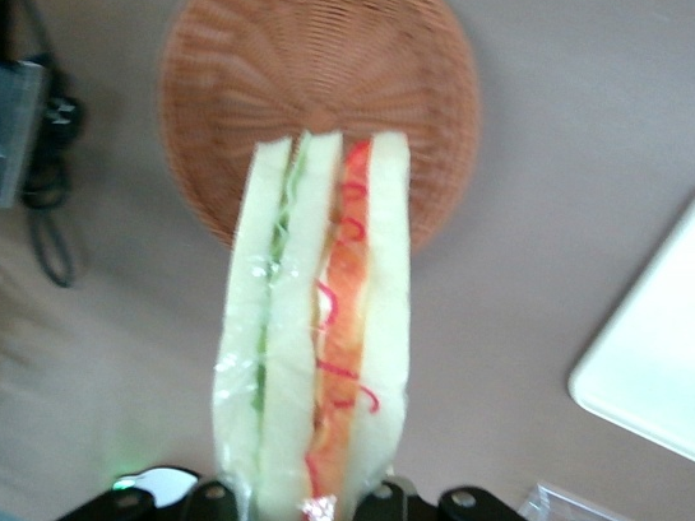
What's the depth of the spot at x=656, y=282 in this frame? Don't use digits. Forty-six centimetres
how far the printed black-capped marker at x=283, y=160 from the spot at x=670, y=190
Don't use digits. Not found
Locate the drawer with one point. Not in the image
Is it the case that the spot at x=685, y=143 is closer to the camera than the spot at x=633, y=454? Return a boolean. True
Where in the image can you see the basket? x=324, y=75
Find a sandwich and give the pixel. x=316, y=330
